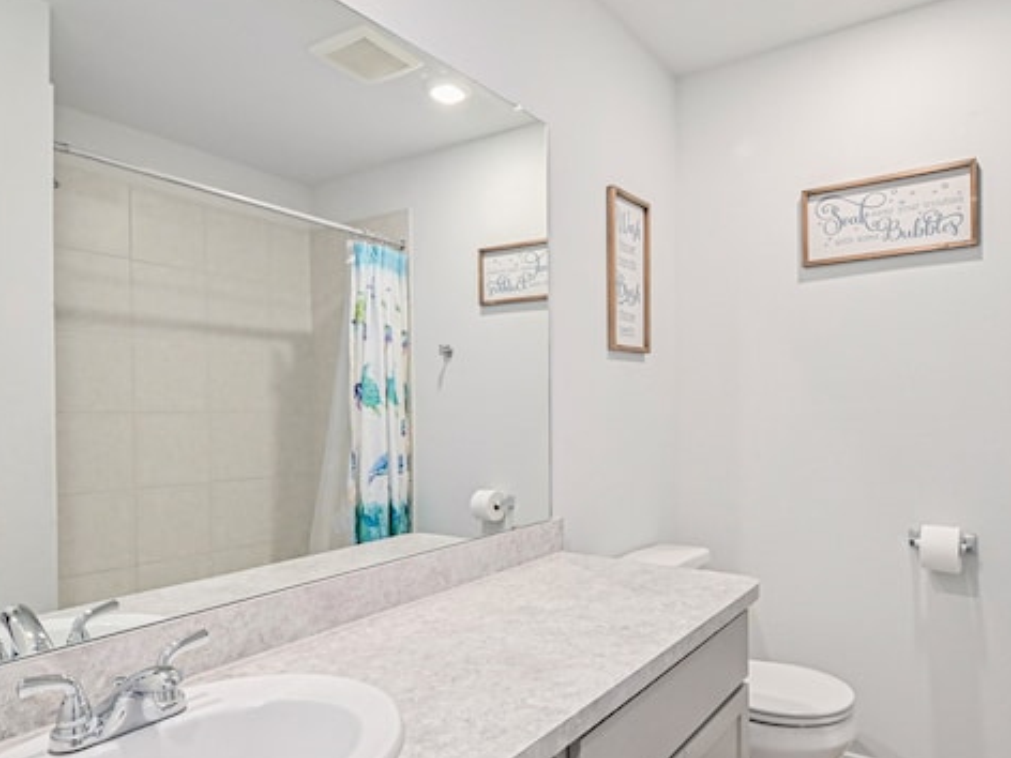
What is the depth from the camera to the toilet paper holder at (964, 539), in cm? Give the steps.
Opposite edges: (907, 536), (977, 542)
Real size parallel to the image plane ≈ 21.2 cm
Apparent size = sqrt((977 - 907)^2 + (542 - 536)^2) = 70 px
Focal length ≈ 690 px
Depth = focal length * real size / apparent size = 690 * 21.2 / 70 = 209.0 cm
